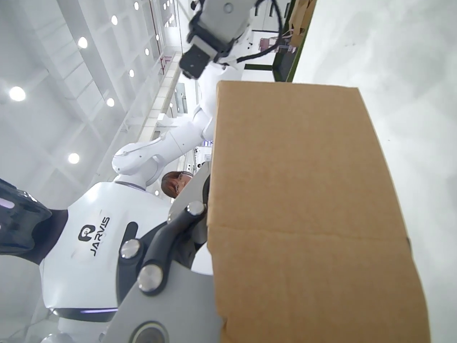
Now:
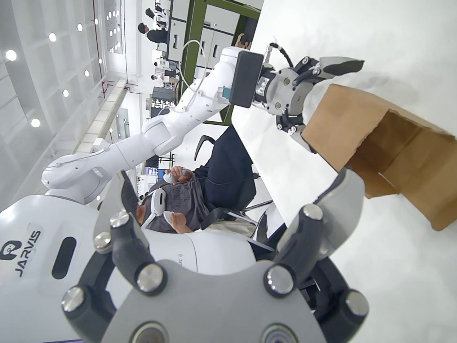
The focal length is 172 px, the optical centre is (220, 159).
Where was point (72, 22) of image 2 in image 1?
[129, 1]
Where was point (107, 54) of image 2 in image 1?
[163, 29]
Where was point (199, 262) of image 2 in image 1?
hidden
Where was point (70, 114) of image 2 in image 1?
[137, 92]
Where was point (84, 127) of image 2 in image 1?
[149, 103]
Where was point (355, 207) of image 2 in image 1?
moved
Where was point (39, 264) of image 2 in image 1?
[108, 246]
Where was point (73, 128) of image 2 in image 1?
[141, 105]
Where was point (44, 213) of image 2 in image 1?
[112, 200]
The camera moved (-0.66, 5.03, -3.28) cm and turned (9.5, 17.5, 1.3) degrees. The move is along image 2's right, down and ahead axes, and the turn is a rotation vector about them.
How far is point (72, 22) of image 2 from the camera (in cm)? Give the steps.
Match in image 1: (129, 1)
Lens distortion: too large to triangulate
Depth by eye: about 454.3 cm
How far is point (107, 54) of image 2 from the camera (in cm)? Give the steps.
Match in image 1: (163, 29)
Lens distortion: too large to triangulate
Depth by eye: about 599.9 cm
